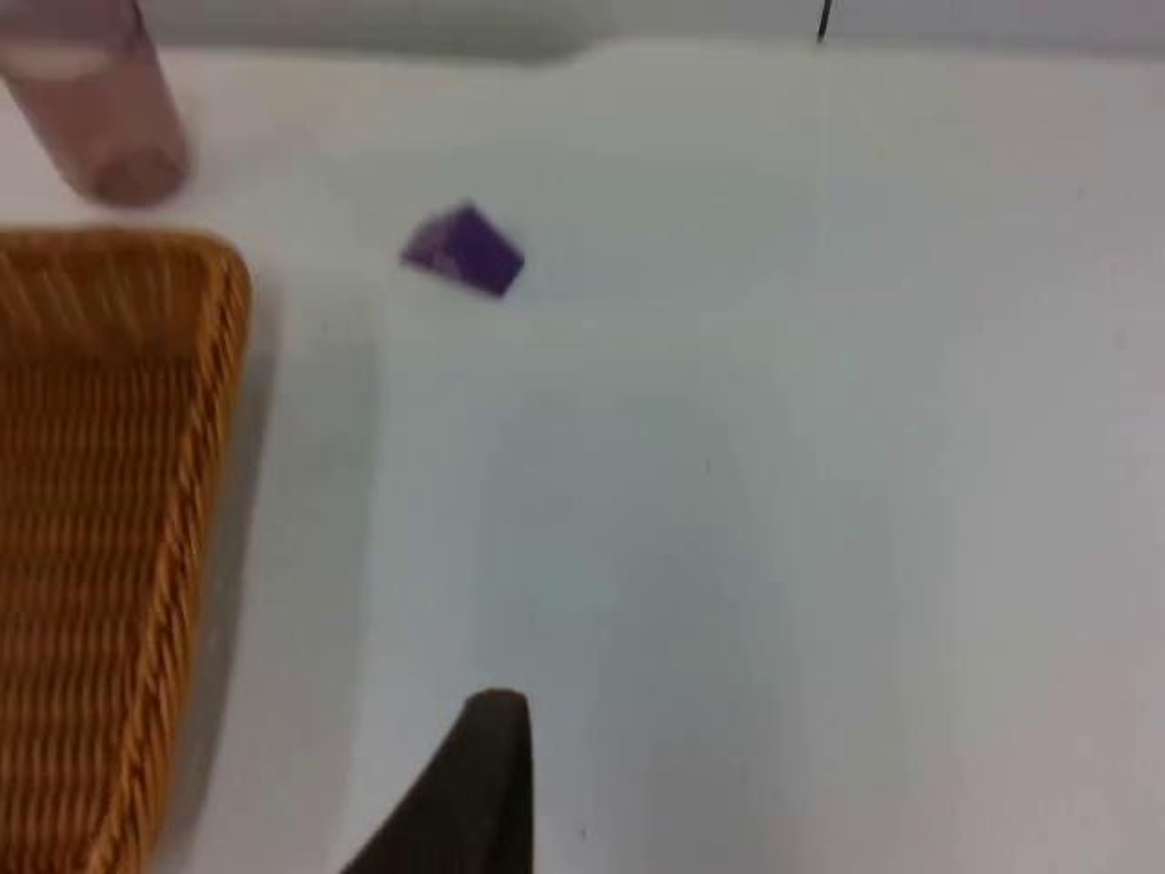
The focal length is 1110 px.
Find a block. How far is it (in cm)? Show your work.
Location: (465, 250)
Edge pixels: (418, 226), (522, 265)
Span in pixels = sqrt((522 - 418)^2 + (265 - 226)^2) = 111 px
Actual span: about 5.7 cm
Distance from the camera = focal length * actual span / span in pixels = 1110 * 5.7 / 111 = 57.0 cm
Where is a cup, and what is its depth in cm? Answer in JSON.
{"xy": [101, 101], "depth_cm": 50.8}
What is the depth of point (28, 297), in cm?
48.2
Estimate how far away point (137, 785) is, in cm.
35.8
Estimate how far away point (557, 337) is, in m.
0.527
